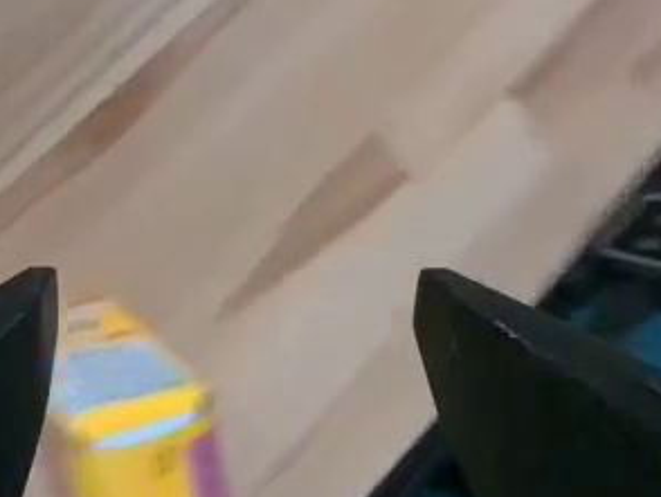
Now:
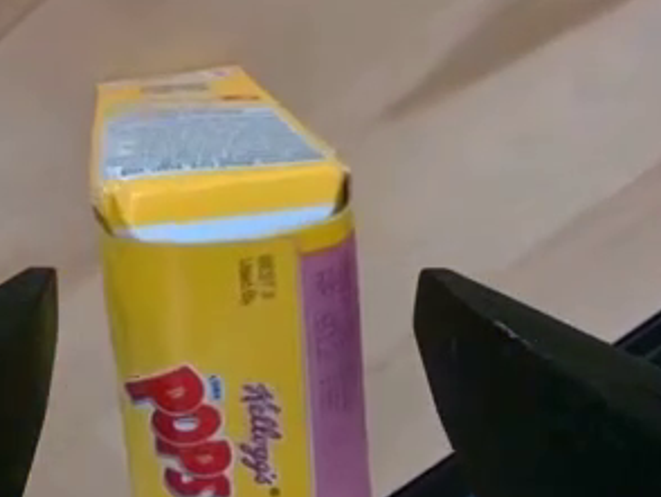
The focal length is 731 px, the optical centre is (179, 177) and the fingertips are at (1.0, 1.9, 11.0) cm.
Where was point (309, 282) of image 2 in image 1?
[194, 459]
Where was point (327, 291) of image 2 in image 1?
[204, 464]
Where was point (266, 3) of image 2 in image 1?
[125, 252]
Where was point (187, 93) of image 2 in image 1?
[85, 332]
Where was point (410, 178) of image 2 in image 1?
[243, 362]
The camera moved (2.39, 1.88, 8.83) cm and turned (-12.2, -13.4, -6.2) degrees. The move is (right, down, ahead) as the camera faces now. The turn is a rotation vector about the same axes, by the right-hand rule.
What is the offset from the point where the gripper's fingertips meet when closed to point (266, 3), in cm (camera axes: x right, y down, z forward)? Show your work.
In image 1: (125, 252)
Lens distortion: small
Corrected for the turn = (125, 252) rotated by (12.2, 13.4, 6.2) degrees = (298, 98)
Parallax in y = 98 - 3 = 95 px
Pixels from centre = 98 - 177 = -79 px
Depth = (focal length · move down - pixels from centre · move ahead) / parallax = (731 · 1.88 - (-79) · 8.83) / 95 = (1374.28 - (-697.57)) / 95 = 2071.85 / 95 = 21.8 cm
Right of the camera = (x - centre x) · depth / focal length = (266 - 179) · 21.8 / 731 = 2.6 cm
Down from the camera = (y - centre y) · depth / focal length = (3 - 177) · 21.8 / 731 = -5.2 cm
Offset = (right, down, depth) - fingertips = (2.6, -5.2, 21.8) - (1.0, 1.9, 11.0) = (1.6, -7.1, 10.8) cm
Would the fingertips close on that exact spot? no
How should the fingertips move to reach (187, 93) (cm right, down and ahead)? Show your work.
In image 1: (85, 332)
Lens distortion: small
Corrected for the turn = (85, 332) rotated by (12.2, 13.4, 6.2) degrees = (250, 172)
Parallax in y = 172 - 93 = 79 px
Pixels from centre = 172 - 177 = -5 px
Depth = (focal length · move down - pixels from centre · move ahead) / parallax = (731 · 1.88 - (-5) · 8.83) / 79 = (1374.28 - (-44.15)) / 79 = 1418.43 / 79 = 18.0 cm
Right of the camera = (x - centre x) · depth / focal length = (187 - 179) · 18.0 / 731 = 0.2 cm
Down from the camera = (y - centre y) · depth / focal length = (93 - 177) · 18.0 / 731 = -2.1 cm
Offset = (right, down, depth) - fingertips = (0.2, -2.1, 18.0) - (1.0, 1.9, 11.0) = (-0.8, -4.0, 7.0) cm
Would the fingertips close on that exact spot? no
